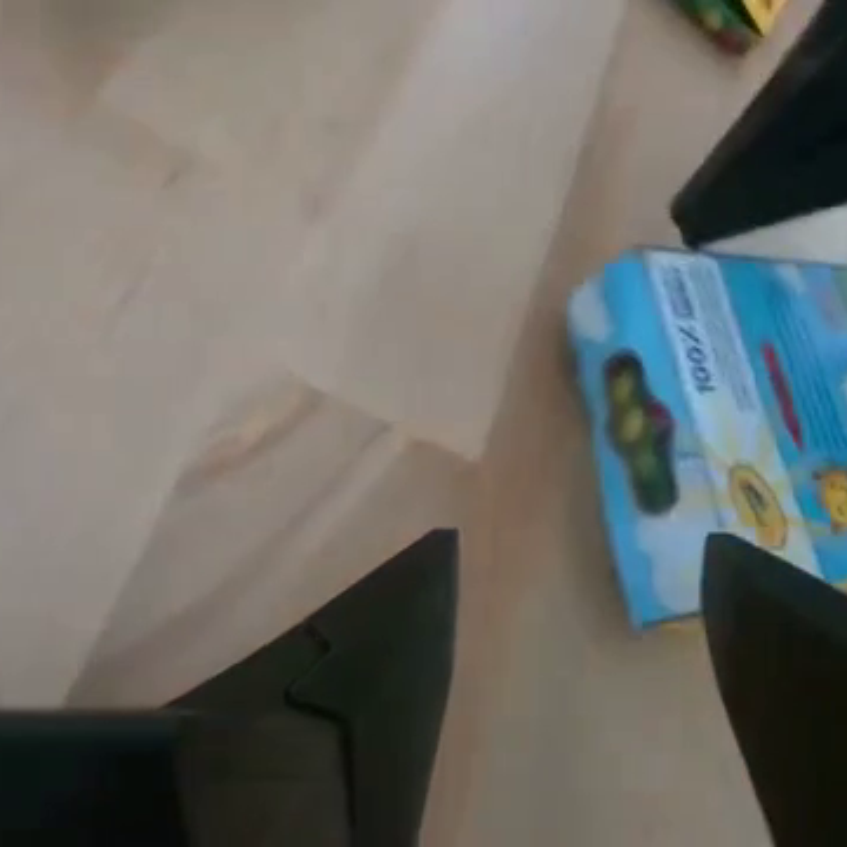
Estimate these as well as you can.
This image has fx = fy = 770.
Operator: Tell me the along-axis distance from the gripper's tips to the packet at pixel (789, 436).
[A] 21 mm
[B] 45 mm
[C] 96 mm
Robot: [B] 45 mm
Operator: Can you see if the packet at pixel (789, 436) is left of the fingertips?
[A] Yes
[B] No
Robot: [B] No
